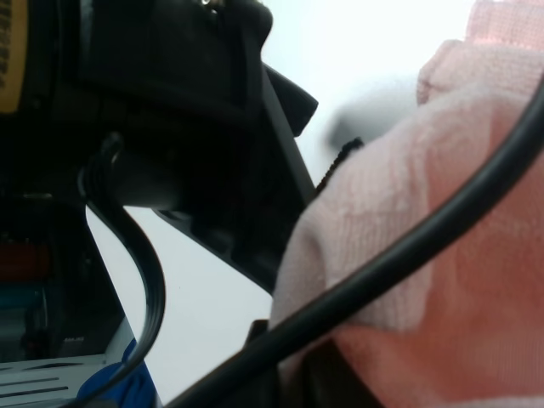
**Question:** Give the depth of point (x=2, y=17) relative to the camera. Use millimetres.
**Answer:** About 118 millimetres.

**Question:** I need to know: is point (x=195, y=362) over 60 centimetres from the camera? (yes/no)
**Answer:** No.

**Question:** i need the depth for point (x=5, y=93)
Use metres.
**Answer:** About 0.120 metres.

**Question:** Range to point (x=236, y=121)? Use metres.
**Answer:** About 0.159 metres.

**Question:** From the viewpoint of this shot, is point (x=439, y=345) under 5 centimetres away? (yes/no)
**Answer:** No.

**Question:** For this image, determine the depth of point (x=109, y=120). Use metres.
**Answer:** About 0.137 metres.

